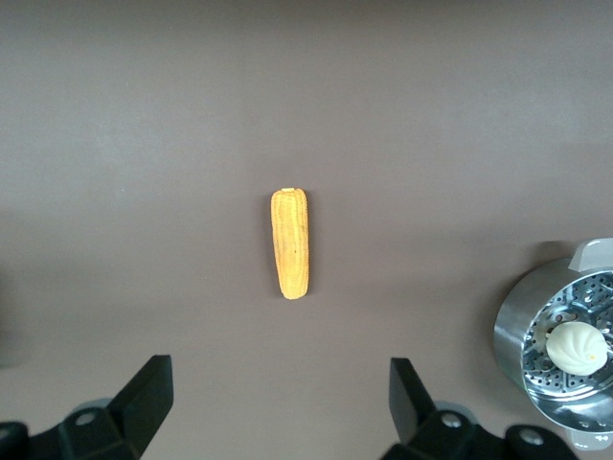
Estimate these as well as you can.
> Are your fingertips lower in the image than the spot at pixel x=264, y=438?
No.
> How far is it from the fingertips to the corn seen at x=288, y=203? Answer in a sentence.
The distance separating the corn from the fingertips is 34.4 cm.
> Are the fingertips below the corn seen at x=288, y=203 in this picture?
Yes.
